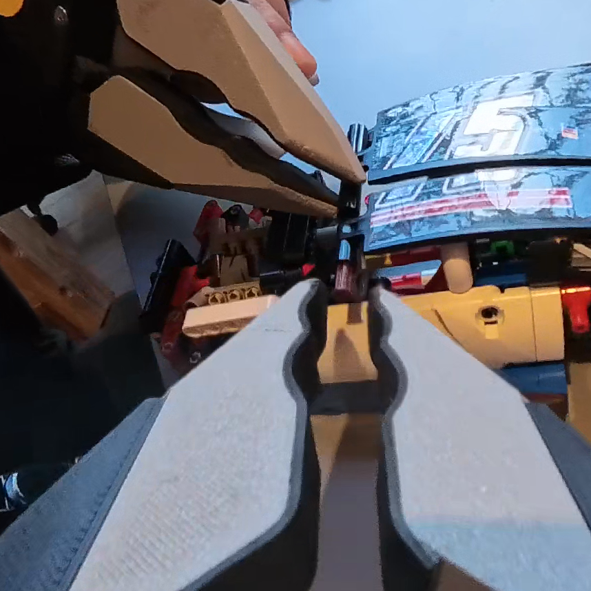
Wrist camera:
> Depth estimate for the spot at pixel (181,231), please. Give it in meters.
0.321 meters
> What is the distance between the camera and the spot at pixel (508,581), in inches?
2.4 inches
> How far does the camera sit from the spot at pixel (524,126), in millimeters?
171 millimeters
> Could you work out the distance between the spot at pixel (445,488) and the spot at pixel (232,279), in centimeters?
15.9 centimeters
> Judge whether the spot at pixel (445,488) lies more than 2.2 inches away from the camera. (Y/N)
Y
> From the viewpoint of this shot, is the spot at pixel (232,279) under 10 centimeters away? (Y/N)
N
